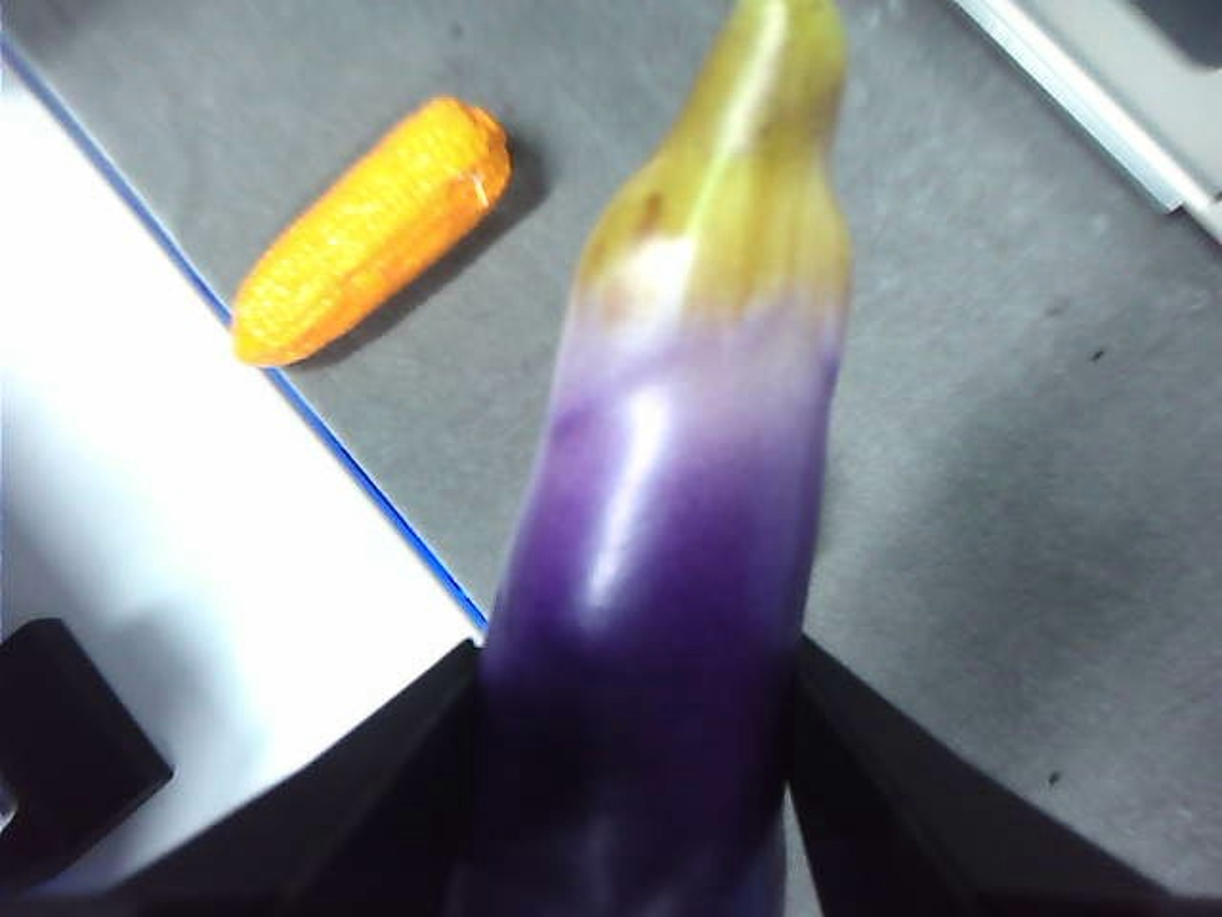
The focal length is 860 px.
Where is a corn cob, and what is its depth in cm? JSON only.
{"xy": [373, 230], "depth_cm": 33.0}
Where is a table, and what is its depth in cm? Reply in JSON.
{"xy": [991, 535], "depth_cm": 34.2}
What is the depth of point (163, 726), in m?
0.349
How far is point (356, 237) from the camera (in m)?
0.330
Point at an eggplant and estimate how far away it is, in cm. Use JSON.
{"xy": [669, 478], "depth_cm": 9.5}
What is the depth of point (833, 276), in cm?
10.4
